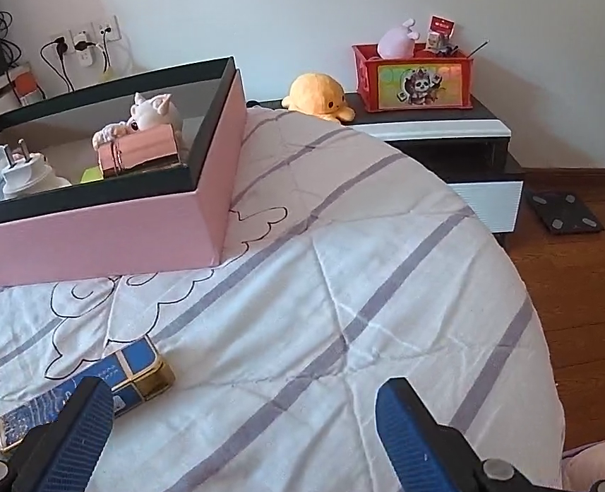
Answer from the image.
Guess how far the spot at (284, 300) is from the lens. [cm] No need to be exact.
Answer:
about 20 centimetres
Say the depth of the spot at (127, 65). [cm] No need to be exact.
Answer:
about 128 centimetres
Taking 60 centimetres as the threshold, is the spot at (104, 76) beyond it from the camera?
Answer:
yes
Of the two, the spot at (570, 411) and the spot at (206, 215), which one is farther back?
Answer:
the spot at (570, 411)
